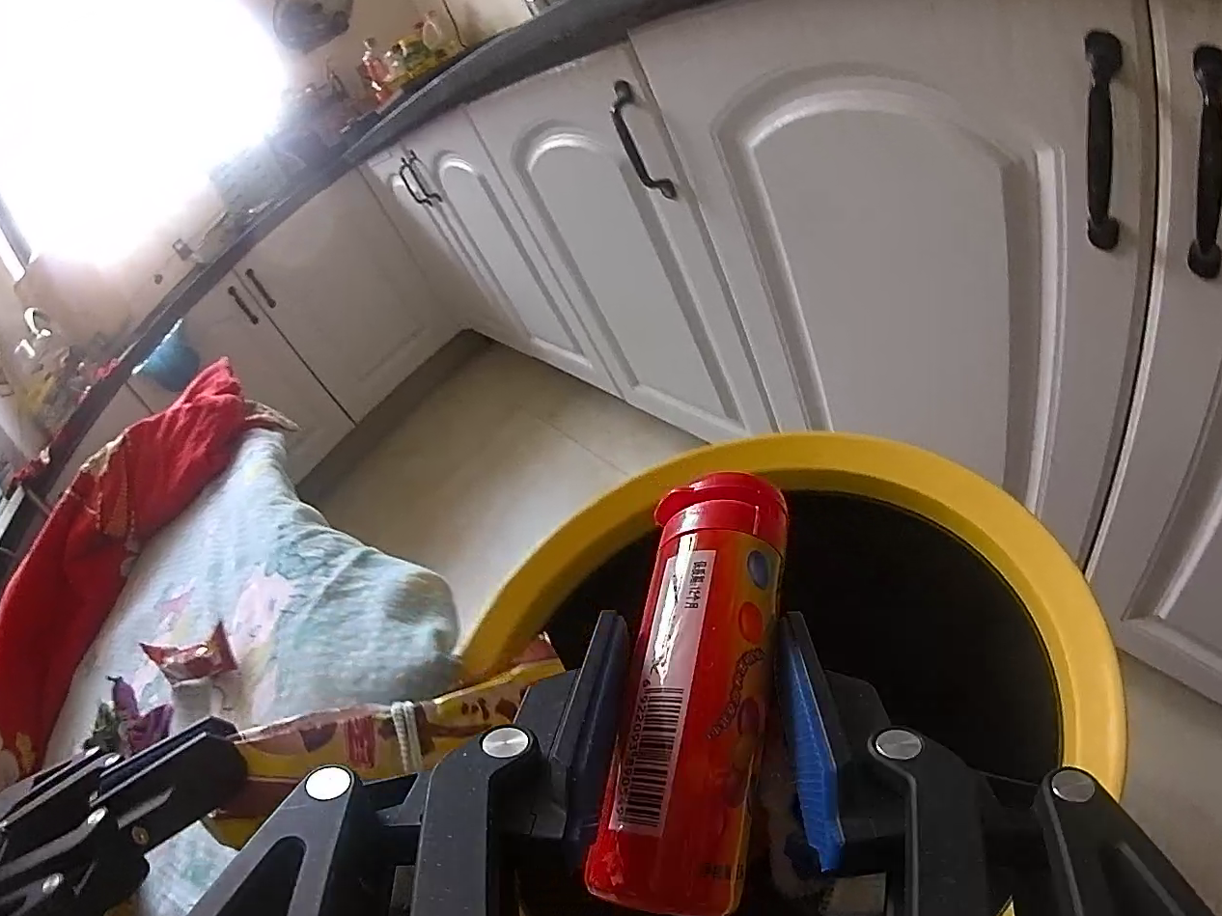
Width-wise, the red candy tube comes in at 2.7 cm.
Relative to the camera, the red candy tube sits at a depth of 10.1 cm.
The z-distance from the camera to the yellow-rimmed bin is 15.7 cm.
